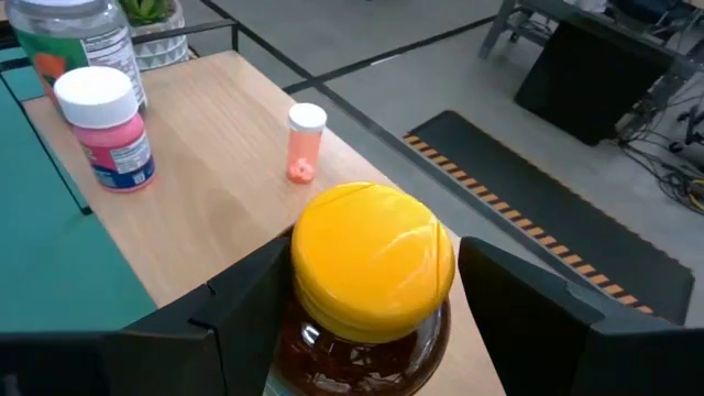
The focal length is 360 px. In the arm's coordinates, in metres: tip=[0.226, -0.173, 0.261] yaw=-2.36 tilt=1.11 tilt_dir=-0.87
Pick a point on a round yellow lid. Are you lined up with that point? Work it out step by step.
Round yellow lid: at (373, 255)
Going straight down, the gripper lands at: (384, 258)
Offset right in the image ~ -0.008 m
Offset up in the image ~ -0.011 m
Image right, in the arm's axes = (cos(yaw), sin(yaw)) = (cos(-2.36), sin(-2.36)) = (-0.710, -0.704)
Image up, in the arm's axes = (-sin(yaw), cos(yaw)) = (0.704, -0.710)
Move = offset right * image right + offset up * image up = -0.008 * (-0.710, -0.704) + (-0.011) * (0.704, -0.710) = (-0.002, 0.013) m
Goal = tip + move = (0.226, -0.173) + (-0.002, 0.013) = (0.224, -0.160) m
Distance to move = sqrt((-0.002)**2 + 0.013**2) = 0.013 m
Lined up (within 0.02 m)? 0.013 < 0.02, so yes
